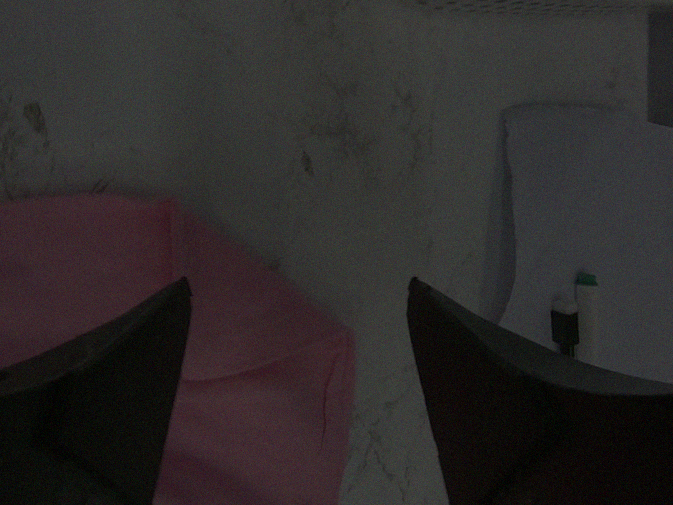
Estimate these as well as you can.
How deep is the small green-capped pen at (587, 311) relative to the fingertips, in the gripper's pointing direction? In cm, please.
The small green-capped pen at (587, 311) lies ahead of the gripper tips, along the gripper axis, by 7.6 centimeters.
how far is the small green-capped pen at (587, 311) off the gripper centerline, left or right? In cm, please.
The TCP must translate sideways to align with the small green-capped pen at (587, 311), by 20.0 centimeters to the right.
